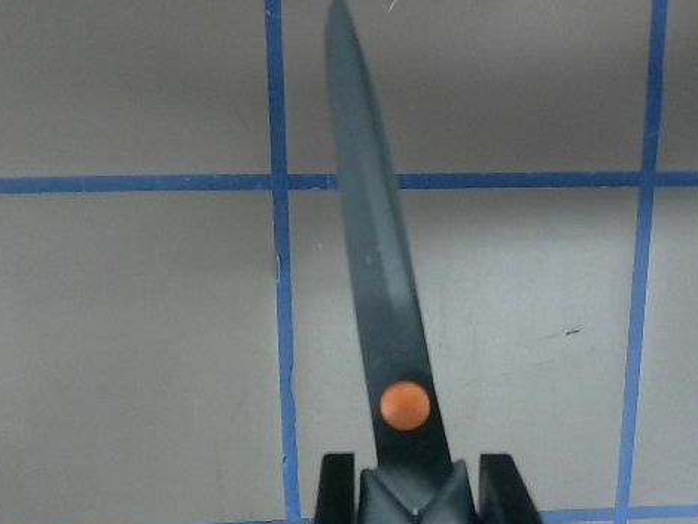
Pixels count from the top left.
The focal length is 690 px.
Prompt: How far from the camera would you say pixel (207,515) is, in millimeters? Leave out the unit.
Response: 466

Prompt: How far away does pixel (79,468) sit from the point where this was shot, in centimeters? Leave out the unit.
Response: 46.1

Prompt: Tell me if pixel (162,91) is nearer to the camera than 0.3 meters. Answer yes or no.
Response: No.

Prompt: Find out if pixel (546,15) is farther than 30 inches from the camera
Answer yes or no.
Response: No.

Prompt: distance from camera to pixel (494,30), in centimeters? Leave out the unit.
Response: 43.2

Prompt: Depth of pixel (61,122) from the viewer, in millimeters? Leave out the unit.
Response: 433

